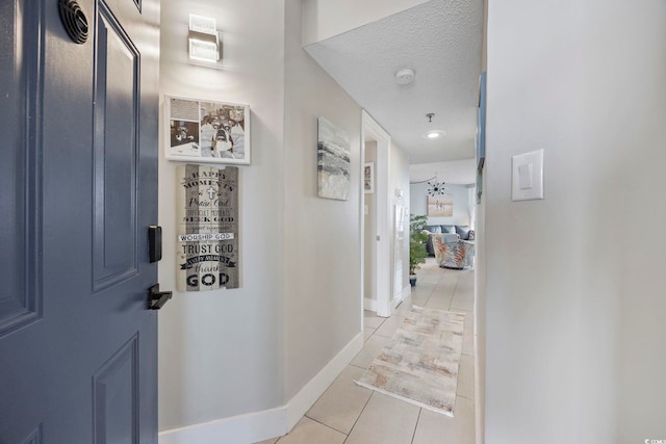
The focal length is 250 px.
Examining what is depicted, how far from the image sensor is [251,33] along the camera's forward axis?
1.30 meters

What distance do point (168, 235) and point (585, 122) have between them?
59.7 inches

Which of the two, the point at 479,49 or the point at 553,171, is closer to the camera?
the point at 553,171

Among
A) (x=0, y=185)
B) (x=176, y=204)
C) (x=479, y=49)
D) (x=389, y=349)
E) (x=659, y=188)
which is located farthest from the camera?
(x=389, y=349)

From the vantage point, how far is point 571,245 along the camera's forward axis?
1.88 ft

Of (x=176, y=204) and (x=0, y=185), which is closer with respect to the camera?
(x=0, y=185)

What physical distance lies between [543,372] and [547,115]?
25.1 inches

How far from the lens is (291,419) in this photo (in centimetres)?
140

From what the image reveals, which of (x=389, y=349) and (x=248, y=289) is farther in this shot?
(x=389, y=349)

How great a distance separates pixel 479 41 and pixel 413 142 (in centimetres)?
198

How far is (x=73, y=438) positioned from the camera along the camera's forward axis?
47 cm

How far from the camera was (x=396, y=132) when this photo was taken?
9.88ft

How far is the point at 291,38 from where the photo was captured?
1412mm

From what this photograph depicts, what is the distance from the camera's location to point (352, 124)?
2.18m

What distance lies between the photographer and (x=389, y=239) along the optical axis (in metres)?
3.09

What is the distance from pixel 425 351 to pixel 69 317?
8.07ft

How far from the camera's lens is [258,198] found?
133 cm

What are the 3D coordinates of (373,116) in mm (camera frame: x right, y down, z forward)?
(411, -1079, 2562)

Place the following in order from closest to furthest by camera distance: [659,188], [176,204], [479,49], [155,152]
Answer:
[659,188]
[155,152]
[176,204]
[479,49]

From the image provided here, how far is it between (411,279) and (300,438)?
3469 millimetres

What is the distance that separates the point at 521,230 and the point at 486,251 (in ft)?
0.53

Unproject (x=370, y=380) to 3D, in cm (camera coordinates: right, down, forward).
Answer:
(28, 118, 186)

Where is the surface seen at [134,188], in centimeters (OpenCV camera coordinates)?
(-57, -10, 72)
